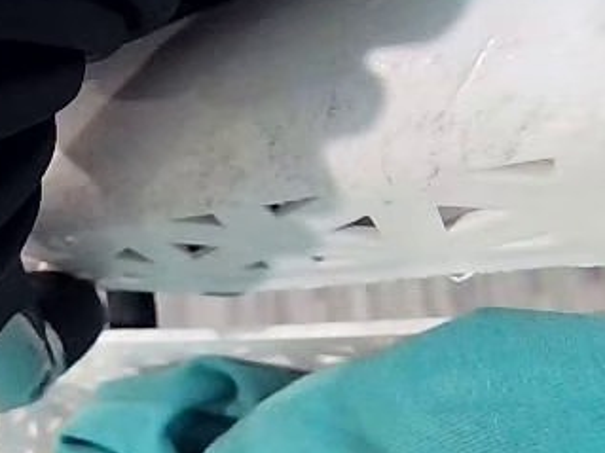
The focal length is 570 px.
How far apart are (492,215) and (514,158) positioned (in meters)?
0.011

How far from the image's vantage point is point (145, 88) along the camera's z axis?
3.03 inches

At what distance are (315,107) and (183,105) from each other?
0.018 metres

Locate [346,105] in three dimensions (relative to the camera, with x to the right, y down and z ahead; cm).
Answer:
(0.5, -1.4, 7.1)

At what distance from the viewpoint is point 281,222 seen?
8.4cm

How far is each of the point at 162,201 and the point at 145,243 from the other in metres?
0.013

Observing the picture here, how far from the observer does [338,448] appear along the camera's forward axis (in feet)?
0.397

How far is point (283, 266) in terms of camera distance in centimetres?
9.8

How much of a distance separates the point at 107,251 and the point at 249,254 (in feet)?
0.083

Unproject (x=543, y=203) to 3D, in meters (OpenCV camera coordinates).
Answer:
(0.029, -0.003, 0.080)

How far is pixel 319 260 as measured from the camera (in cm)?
9.5

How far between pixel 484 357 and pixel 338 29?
68mm

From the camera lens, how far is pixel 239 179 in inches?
3.05

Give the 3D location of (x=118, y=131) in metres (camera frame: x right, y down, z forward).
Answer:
(-0.026, -0.014, 0.080)

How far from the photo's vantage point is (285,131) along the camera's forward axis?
73mm

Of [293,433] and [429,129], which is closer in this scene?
[429,129]

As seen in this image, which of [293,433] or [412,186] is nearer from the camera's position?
[412,186]

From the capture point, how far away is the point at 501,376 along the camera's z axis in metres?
0.109

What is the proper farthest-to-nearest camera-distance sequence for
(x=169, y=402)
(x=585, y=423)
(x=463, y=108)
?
(x=169, y=402) > (x=585, y=423) > (x=463, y=108)

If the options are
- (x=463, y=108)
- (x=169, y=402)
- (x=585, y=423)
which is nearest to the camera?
(x=463, y=108)

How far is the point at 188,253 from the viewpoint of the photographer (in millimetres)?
96

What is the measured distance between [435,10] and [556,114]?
17 millimetres

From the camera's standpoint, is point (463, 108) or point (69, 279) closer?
point (463, 108)
